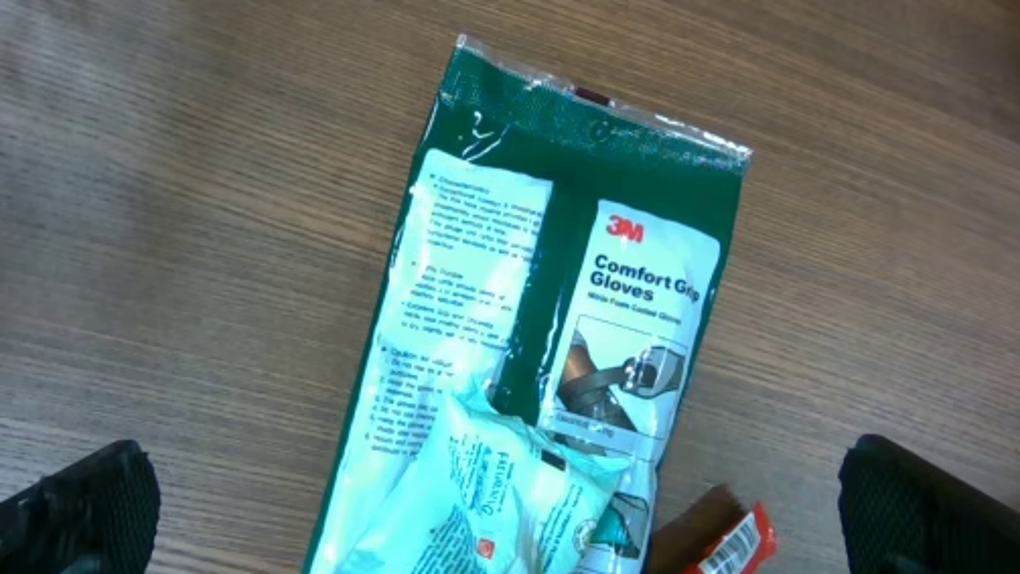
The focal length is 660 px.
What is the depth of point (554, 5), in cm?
28.2
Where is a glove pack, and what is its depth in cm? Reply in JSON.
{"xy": [558, 284], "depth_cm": 25.6}
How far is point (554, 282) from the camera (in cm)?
25.6
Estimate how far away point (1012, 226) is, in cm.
31.9
